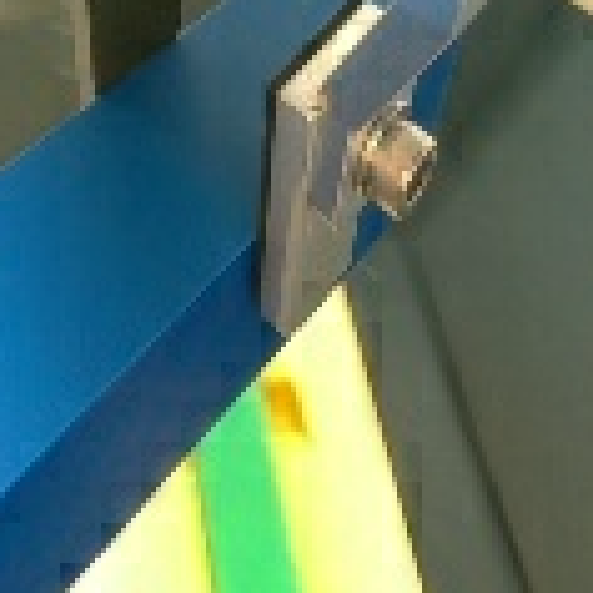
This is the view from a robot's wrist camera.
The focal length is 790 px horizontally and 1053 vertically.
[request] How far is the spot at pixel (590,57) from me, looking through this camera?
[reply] 49.3 centimeters
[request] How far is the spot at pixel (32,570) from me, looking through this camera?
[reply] 10.7 centimeters
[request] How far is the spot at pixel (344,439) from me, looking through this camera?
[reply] 41.4 centimeters
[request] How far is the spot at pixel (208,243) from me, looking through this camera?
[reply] 12.4 centimeters
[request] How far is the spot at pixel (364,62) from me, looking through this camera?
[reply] 11.2 centimeters
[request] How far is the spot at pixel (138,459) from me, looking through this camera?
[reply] 12.3 centimeters
